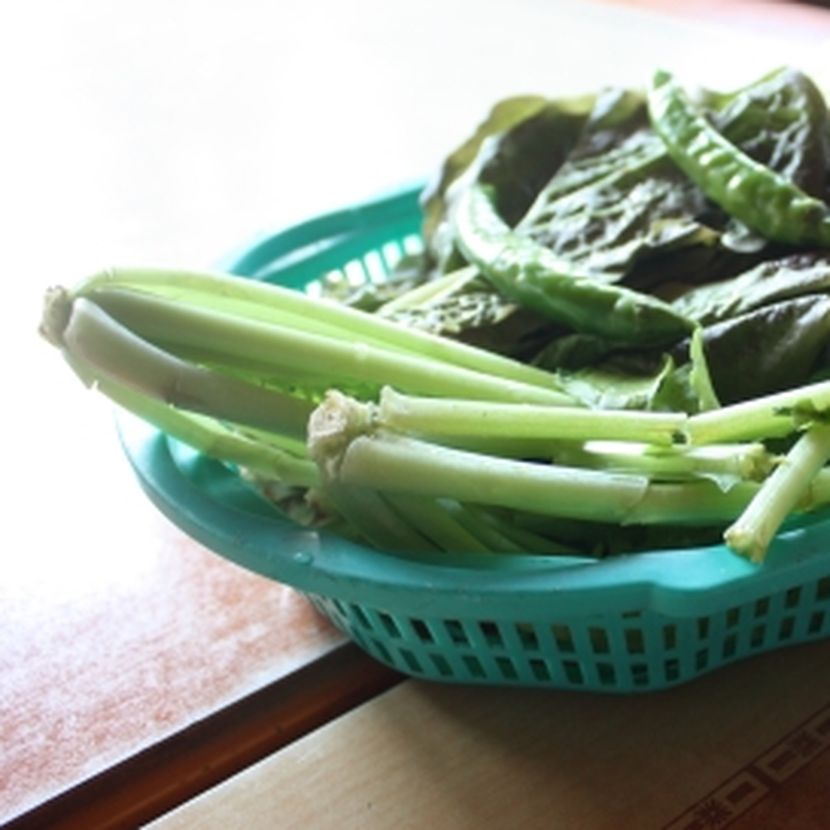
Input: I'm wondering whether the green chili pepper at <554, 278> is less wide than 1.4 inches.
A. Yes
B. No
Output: A. Yes
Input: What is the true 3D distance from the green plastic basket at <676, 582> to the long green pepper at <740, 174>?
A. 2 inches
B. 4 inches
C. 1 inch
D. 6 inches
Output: D. 6 inches
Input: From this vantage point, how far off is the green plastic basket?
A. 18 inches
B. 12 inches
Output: A. 18 inches
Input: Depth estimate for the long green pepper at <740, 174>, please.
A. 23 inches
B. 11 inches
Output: A. 23 inches
